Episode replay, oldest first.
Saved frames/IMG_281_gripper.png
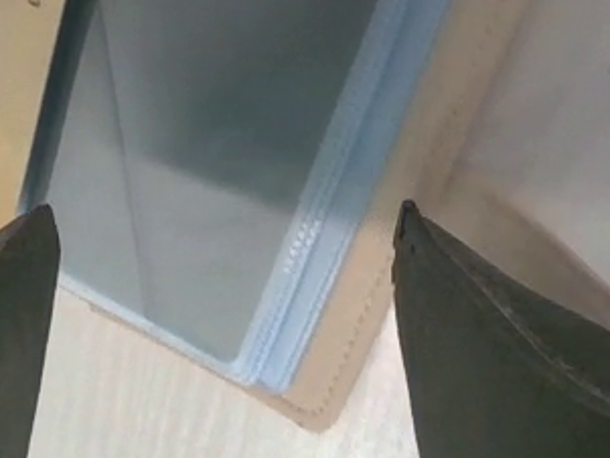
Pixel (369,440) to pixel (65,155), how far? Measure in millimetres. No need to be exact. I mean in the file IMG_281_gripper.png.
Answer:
Close to 86 mm.
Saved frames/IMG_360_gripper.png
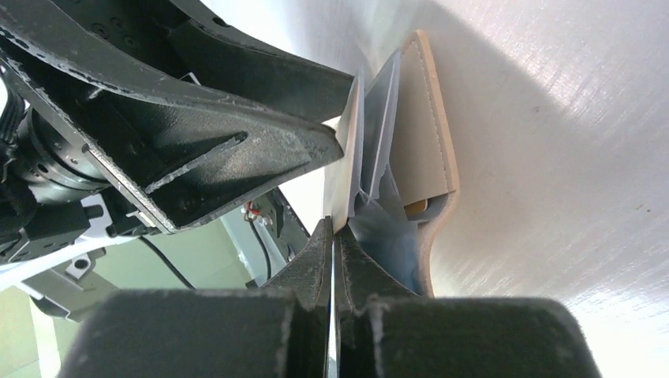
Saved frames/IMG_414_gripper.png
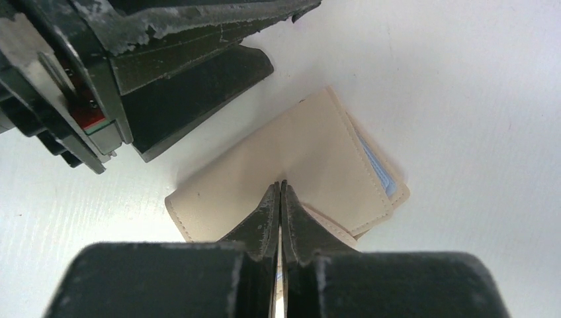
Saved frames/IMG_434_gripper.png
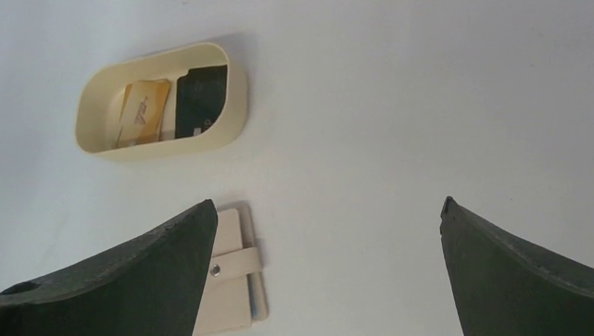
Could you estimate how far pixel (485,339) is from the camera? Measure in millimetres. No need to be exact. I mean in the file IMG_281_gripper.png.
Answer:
Estimated at 99 mm.
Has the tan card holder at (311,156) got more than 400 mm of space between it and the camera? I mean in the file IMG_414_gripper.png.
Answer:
No
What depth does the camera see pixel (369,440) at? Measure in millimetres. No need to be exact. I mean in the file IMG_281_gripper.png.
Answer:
Approximately 184 mm.
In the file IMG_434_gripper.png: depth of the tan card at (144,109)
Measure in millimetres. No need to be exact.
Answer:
It's 455 mm away.
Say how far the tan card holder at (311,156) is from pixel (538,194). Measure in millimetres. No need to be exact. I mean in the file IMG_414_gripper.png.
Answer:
Straight line: 141 mm.
